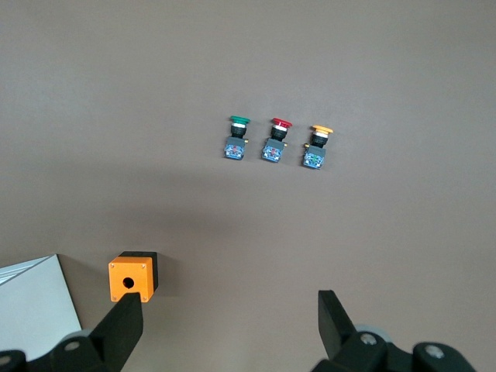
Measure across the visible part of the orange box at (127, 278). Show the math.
Actual size ≈ 8.0 cm
Opposite edges: (109, 278), (153, 278)
Size in the image = 153 - 109 = 44 px
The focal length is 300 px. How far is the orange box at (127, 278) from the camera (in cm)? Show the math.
Distance = focal length * actual size / size in the image = 300 * 8.0 / 44 = 54.5 cm
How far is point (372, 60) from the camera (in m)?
0.550
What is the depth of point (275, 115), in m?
0.570
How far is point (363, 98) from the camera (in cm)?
56.1
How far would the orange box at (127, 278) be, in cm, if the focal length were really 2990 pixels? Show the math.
Distance = focal length * actual size / size in the image = 2990 * 8.0 / 44 = 543.6 cm
